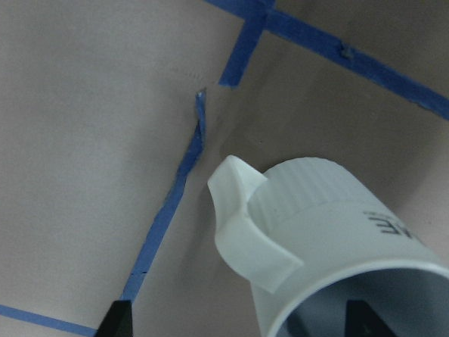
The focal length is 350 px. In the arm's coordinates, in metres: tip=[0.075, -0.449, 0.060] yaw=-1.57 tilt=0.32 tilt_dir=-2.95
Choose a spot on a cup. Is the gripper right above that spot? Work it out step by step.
Cup: pixel (315, 242)
Where the gripper would land: (222, 229)
Error right in the image ≈ 0.028 m
Error up in the image ≈ 0.043 m, after correcting for the viewing angle (in raw pixels, the point is below the landing spot)
Image right, in the arm's axes = (cos(yaw), sin(yaw)) = (cos(-1.57), sin(-1.57)) = (0.001, -1.000)
Image up, in the arm's axes = (-sin(yaw), cos(yaw)) = (1.000, 0.001)
Move = error right · image right + error up · image up = 0.028 · (0.001, -1.000) + 0.043 · (1.000, 0.001) = (0.043, -0.028) m
New position = tip + move = (0.075, -0.449) + (0.043, -0.028) = (0.118, -0.477) m
Distance to move = √(0.043² + (-0.028)²) = 0.051 m
Lined up (within 0.02 m)? 0.051 ≥ 0.02, so no
